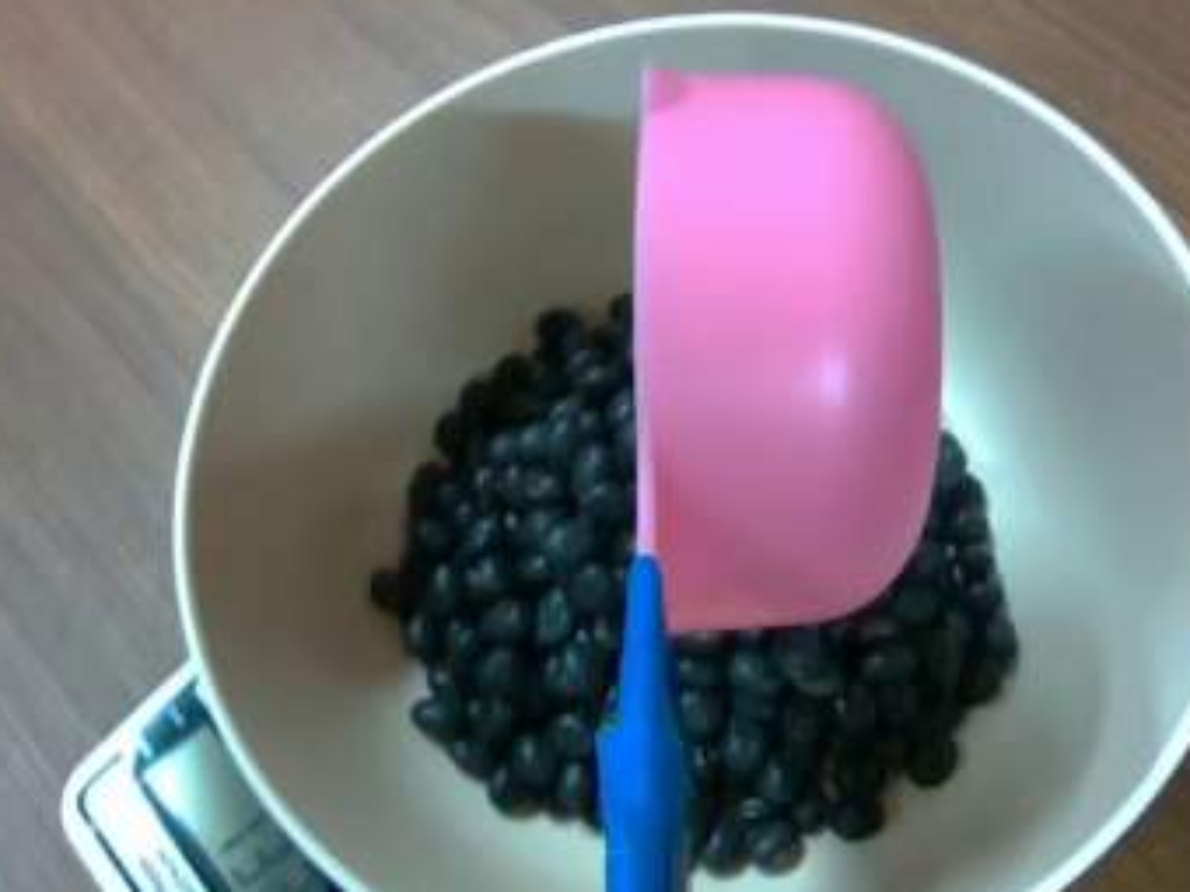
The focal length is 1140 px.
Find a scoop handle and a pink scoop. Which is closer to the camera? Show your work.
Scoop handle: pixel (645, 757), depth ≈ 9.0 cm
Pink scoop: pixel (785, 225), depth ≈ 12.6 cm
Compare the depths: 9.0 < 12.6
Closer to the camera: scoop handle
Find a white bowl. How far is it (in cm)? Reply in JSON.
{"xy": [463, 225], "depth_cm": 22.1}
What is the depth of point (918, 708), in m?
0.212
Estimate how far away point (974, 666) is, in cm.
21.5
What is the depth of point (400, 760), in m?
0.208
